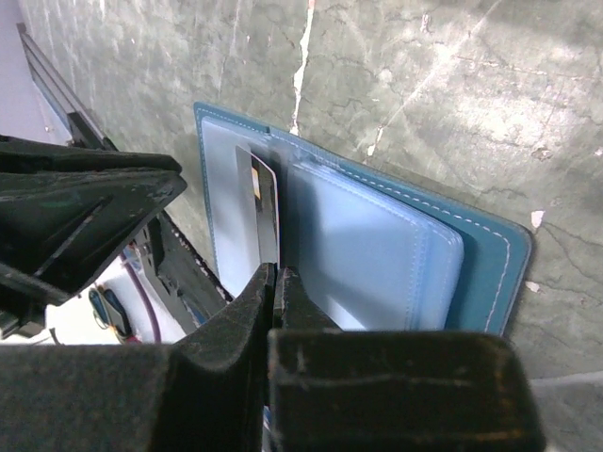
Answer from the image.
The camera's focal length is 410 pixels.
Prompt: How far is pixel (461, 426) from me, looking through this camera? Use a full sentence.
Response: From the look of it, pixel (461, 426) is 3 centimetres from the camera.

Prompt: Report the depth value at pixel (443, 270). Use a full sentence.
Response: In this image, the depth of pixel (443, 270) is roughly 11 centimetres.

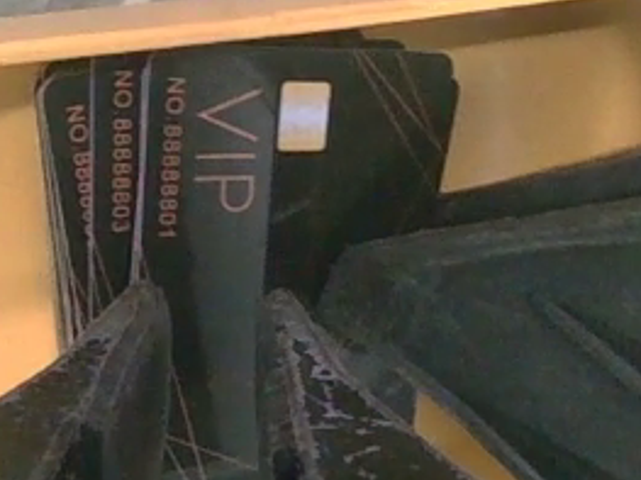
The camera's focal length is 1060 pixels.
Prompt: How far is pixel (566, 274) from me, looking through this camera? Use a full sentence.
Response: From the look of it, pixel (566, 274) is 15 centimetres from the camera.

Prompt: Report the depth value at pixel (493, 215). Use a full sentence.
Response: In this image, the depth of pixel (493, 215) is roughly 19 centimetres.

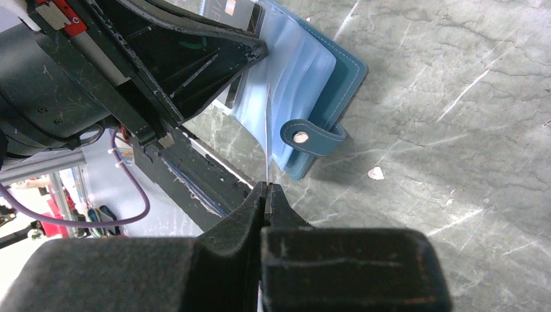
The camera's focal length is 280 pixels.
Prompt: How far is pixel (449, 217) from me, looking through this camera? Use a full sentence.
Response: From the look of it, pixel (449, 217) is 16 centimetres from the camera.

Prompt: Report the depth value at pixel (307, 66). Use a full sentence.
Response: In this image, the depth of pixel (307, 66) is roughly 17 centimetres.

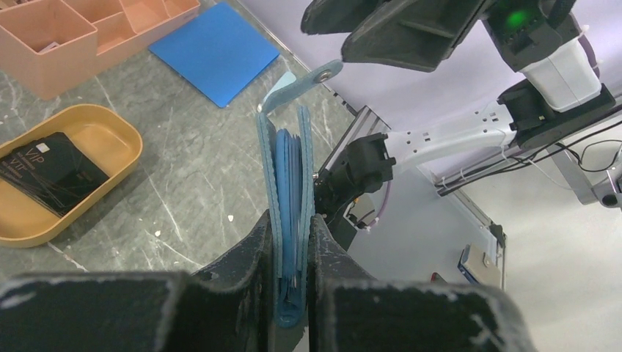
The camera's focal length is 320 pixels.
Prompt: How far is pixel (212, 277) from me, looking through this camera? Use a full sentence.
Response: From the look of it, pixel (212, 277) is 7 centimetres from the camera.

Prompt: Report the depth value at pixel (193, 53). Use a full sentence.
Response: In this image, the depth of pixel (193, 53) is roughly 58 centimetres.

